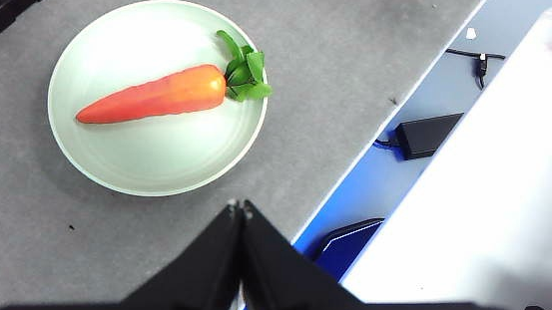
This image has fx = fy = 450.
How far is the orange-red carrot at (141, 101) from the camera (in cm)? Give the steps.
Actual size ≈ 14.0 cm
Opposite edges: (77, 118), (225, 81)
Size in the image = √((225 − 77)² + (118 − 81)²) = 153 px
Distance from the camera = focal length × actual size ÷ size in the image = 450 × 14.0 ÷ 153 = 41.2 cm
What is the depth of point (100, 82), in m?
0.442
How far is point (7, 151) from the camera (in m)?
0.419
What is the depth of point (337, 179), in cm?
41.3
